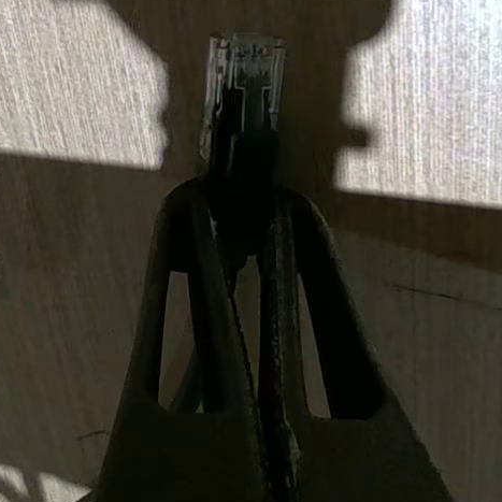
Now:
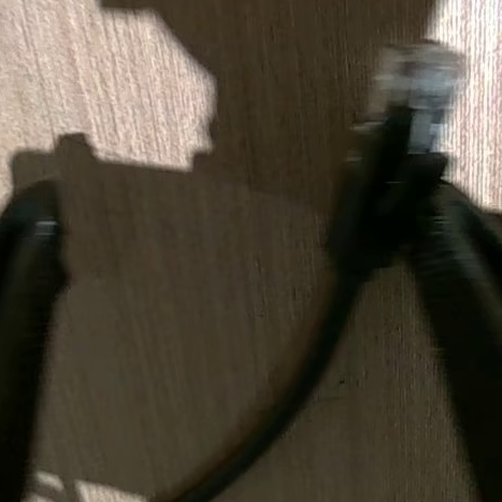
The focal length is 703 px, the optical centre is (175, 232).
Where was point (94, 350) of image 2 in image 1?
out of view
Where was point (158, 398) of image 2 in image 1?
out of view
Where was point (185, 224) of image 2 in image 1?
out of view
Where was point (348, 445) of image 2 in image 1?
hidden
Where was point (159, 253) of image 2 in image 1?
out of view
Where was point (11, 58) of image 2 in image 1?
out of view
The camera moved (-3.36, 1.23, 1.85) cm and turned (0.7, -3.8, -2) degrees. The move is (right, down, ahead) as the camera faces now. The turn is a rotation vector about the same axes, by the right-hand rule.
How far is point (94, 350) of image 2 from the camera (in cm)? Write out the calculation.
Match in image 1: out of view, so can't triangulate
Depth ≈ 17.0 cm
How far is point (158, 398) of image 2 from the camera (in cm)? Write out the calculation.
Match in image 1: out of view, so can't triangulate
Depth ≈ 16.8 cm
